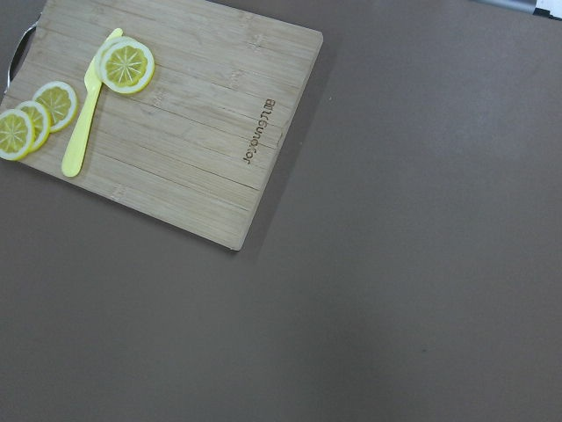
distance camera to the spot at pixel (209, 386): 40.2cm
camera-to-spot at pixel (339, 329) distance: 39.0cm
lens-to-spot at pixel (514, 179) distance: 38.1cm
camera range to the spot at pixel (279, 166): 42.0cm
the spot at pixel (136, 297) range from camera: 42.7cm
straight-line distance the spot at pixel (514, 179) to the spot at pixel (487, 99): 8.2cm
the spot at pixel (487, 99) distance from viewpoint: 39.4cm
